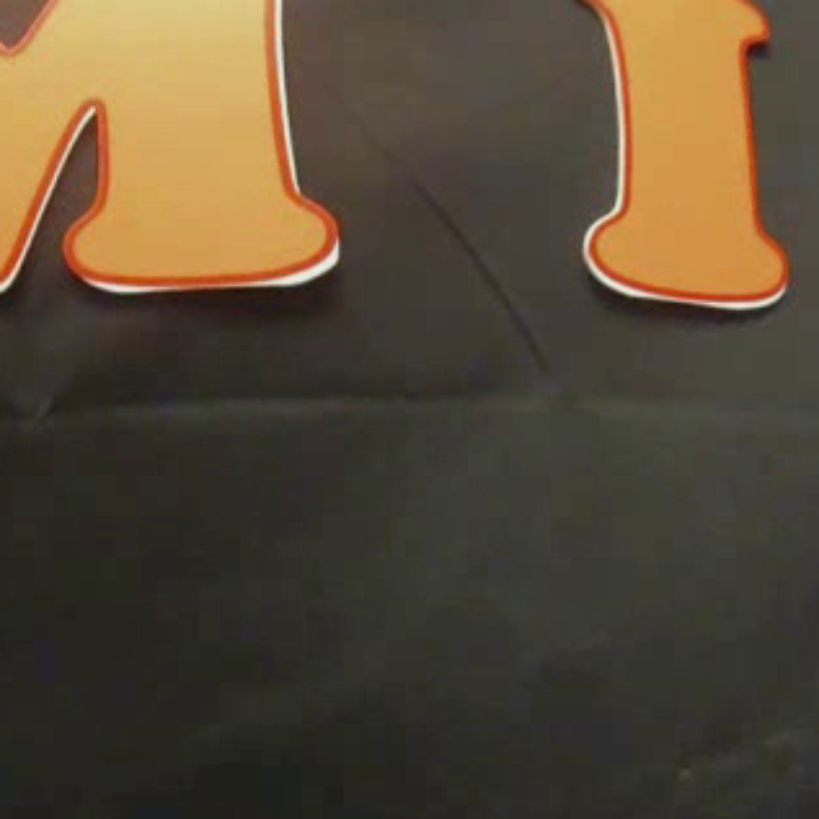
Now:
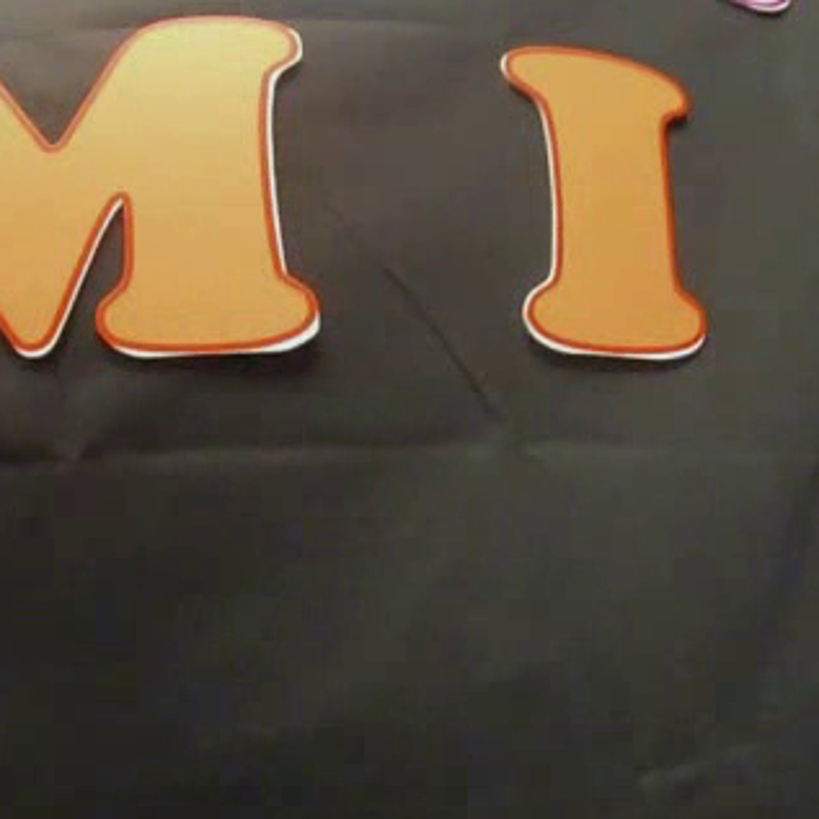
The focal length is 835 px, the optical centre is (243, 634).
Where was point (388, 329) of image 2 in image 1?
[423, 263]
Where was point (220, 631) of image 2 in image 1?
[217, 612]
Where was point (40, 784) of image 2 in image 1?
[16, 777]
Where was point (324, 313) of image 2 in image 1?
[344, 242]
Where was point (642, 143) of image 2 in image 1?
[720, 65]
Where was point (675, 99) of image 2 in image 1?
[755, 23]
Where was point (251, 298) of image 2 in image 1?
[255, 222]
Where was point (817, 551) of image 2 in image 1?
out of view
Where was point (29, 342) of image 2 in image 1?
out of view
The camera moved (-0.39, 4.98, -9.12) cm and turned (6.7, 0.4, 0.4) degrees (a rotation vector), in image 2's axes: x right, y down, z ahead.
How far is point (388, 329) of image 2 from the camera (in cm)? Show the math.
Same point in image 1: (423, 263)
Lens distortion: too large to triangulate
Depth by eye ≈ 56.5 cm
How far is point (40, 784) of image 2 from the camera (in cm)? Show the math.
Same point in image 1: (16, 777)
Lens distortion: too large to triangulate
Depth by eye ≈ 67.0 cm
